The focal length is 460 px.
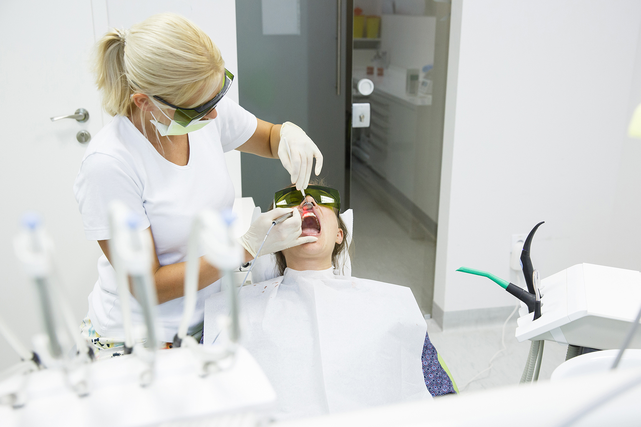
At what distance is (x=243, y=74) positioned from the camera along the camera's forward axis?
211 cm

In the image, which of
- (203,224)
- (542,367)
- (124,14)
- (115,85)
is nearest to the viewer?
(203,224)

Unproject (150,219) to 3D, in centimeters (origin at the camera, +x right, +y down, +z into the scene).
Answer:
(-45, 2, 120)

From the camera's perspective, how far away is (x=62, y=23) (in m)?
1.83

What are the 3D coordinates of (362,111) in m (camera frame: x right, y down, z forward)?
(0.21, -0.51, 2.29)

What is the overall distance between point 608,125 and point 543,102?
1.29 ft

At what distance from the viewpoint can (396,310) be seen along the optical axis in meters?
1.41

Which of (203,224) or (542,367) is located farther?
(542,367)

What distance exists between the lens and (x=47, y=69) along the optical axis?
1.87 meters

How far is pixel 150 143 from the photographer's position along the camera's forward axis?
1.20 m

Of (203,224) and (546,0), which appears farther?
(546,0)

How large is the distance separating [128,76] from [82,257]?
1.34m

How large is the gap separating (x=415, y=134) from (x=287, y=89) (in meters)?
0.71

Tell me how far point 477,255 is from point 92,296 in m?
1.81

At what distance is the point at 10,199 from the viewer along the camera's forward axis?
1963 mm

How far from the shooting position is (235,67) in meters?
2.03

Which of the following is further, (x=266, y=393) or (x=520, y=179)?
(x=520, y=179)

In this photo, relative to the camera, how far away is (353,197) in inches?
94.9

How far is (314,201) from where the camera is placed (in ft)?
5.36

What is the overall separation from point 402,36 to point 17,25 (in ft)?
5.39

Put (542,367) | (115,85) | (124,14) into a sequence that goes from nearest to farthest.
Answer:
(115,85), (124,14), (542,367)

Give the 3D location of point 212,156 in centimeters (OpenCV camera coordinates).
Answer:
(-32, -17, 136)

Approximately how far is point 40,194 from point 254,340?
1304 millimetres
